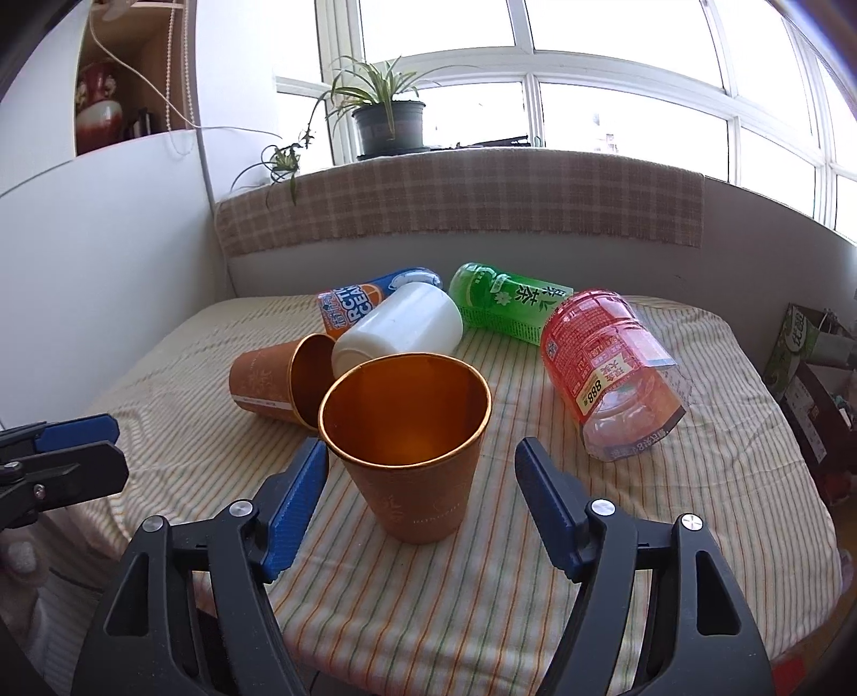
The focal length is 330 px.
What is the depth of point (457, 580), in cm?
13.7
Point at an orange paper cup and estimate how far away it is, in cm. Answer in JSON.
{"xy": [406, 419], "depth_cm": 17.4}
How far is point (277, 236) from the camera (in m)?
0.571
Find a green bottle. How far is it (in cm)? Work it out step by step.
Position in the image: (507, 303)
Edge pixels: (499, 331), (515, 274)
Apparent size = √((515 - 499)² + (331 - 274)²) = 59 px
True size ≈ 5.6 cm
Depth = focal length × true size / apparent size = 330 × 5.6 / 59 = 31.3 cm
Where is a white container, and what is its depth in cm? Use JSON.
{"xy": [418, 320], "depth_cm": 23.8}
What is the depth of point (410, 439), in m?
0.179
